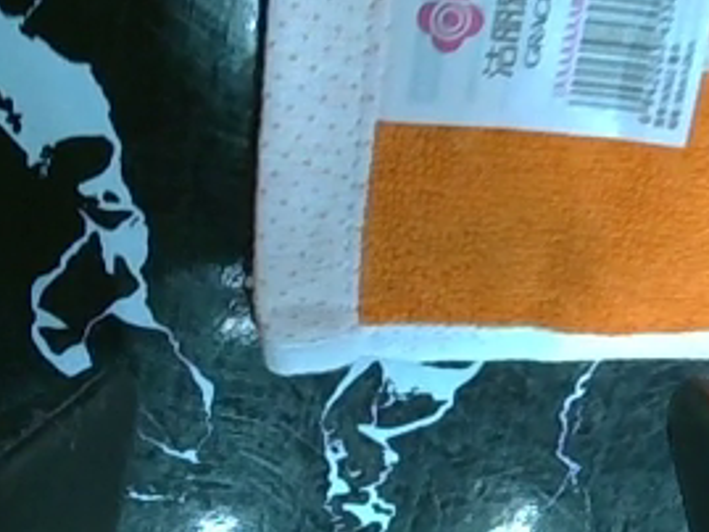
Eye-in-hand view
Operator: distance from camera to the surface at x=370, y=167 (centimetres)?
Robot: 15.2 centimetres.
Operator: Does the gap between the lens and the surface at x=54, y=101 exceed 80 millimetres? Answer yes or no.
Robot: Yes.
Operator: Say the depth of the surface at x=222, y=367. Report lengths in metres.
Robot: 0.165 metres.
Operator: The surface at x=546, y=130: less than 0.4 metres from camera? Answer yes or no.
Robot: Yes.
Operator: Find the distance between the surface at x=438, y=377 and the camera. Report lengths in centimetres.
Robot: 17.6 centimetres.
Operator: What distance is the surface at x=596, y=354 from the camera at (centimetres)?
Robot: 17.6 centimetres.
